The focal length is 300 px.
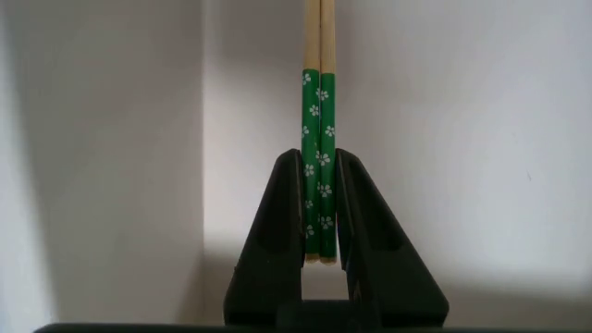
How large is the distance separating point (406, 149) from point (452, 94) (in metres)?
0.048

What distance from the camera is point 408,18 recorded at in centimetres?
20.0

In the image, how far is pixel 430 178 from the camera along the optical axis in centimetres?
21.9

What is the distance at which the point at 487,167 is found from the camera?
0.213 meters

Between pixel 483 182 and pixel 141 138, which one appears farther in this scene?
pixel 483 182

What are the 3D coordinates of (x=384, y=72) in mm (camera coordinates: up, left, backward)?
(64, -62, -209)

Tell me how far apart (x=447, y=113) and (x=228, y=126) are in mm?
153

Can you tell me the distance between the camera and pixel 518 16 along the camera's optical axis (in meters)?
0.194

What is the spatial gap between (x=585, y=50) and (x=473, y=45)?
6.8cm

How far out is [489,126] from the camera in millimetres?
206

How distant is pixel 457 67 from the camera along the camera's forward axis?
0.666ft

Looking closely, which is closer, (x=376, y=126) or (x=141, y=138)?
(x=141, y=138)

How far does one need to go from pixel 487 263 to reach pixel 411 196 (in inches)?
3.29

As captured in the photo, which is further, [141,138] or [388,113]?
[388,113]

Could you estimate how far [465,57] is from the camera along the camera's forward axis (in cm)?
20.1

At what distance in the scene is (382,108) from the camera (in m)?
0.213

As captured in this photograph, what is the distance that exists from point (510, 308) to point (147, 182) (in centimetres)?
28.6

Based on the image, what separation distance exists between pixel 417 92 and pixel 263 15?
4.62 inches

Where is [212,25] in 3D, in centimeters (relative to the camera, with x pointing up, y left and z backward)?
(9.3, 5.5, -20.0)

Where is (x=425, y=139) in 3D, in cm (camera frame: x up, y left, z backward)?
(1.9, -9.3, -21.4)
